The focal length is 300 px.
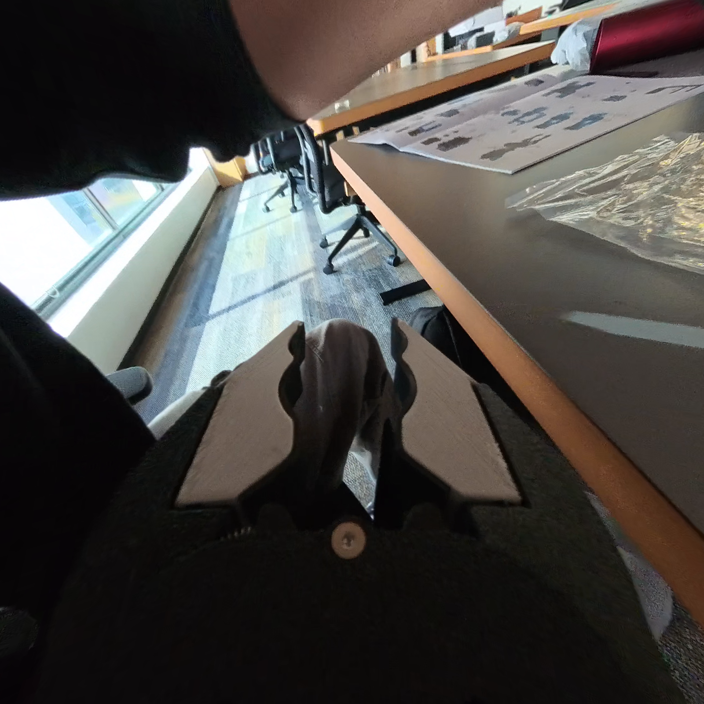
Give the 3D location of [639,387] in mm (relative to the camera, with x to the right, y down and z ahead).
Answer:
(106, 13, 109)

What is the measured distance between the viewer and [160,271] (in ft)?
7.05

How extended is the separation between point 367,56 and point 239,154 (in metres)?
0.10

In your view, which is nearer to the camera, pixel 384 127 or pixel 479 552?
pixel 479 552

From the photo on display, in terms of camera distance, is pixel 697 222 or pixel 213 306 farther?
pixel 213 306

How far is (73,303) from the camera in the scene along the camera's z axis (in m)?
1.54

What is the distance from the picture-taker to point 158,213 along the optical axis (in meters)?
2.62

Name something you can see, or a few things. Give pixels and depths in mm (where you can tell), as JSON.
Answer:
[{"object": "black bag", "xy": [438, 327], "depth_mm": 637}, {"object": "crinkled clear bag", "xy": [628, 202]}, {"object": "printed sheet", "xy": [533, 121], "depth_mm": 361}]

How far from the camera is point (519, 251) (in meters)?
0.19

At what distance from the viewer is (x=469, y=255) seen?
19.8cm

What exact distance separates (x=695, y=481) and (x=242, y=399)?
0.442 ft

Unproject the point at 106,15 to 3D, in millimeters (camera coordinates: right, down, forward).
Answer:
(-115, -158, 139)

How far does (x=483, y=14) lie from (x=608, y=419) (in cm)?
346.6

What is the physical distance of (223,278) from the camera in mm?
2117

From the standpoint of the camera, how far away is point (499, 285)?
16.9 cm

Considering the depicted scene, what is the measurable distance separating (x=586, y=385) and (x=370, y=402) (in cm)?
33.1

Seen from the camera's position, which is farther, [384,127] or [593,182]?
[384,127]

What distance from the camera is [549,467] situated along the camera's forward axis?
6.8 centimetres
